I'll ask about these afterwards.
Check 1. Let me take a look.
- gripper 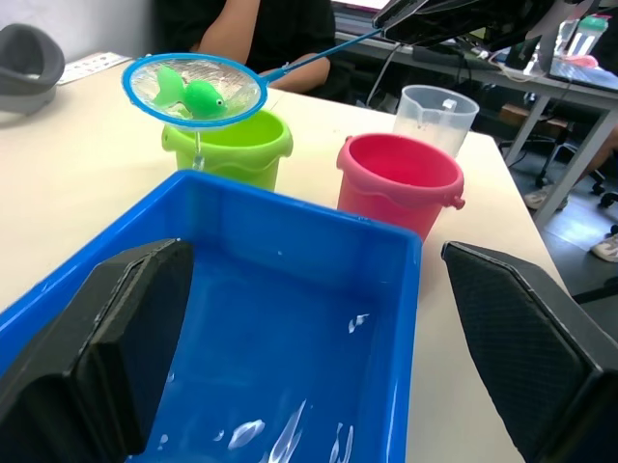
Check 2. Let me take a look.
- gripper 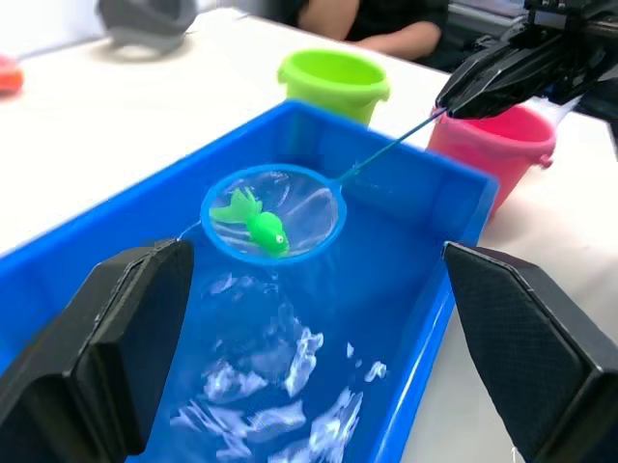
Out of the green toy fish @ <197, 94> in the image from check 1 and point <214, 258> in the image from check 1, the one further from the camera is point <214, 258> in the image from check 1.
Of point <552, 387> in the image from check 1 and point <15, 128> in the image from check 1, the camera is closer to point <552, 387> in the image from check 1.
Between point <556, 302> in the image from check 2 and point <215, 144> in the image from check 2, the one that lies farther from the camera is point <215, 144> in the image from check 2.
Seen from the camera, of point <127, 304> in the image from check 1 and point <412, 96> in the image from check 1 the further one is point <412, 96> in the image from check 1.
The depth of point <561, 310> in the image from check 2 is 6.2 centimetres.
